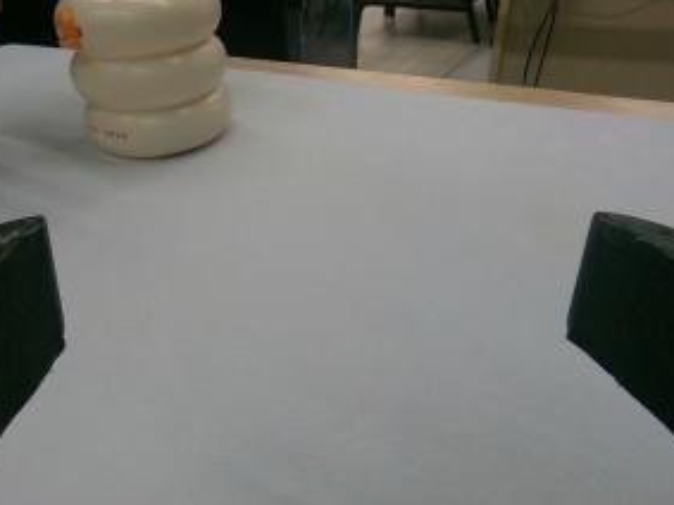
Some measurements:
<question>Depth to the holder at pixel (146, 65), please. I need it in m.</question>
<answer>0.295 m.</answer>
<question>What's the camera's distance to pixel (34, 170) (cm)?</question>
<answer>32.1 cm.</answer>
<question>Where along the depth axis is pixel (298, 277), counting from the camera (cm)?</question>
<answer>23.2 cm.</answer>
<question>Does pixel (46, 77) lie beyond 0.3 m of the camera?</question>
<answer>Yes.</answer>
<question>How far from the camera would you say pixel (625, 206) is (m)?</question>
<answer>0.281 m.</answer>
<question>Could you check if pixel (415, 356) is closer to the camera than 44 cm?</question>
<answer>Yes.</answer>
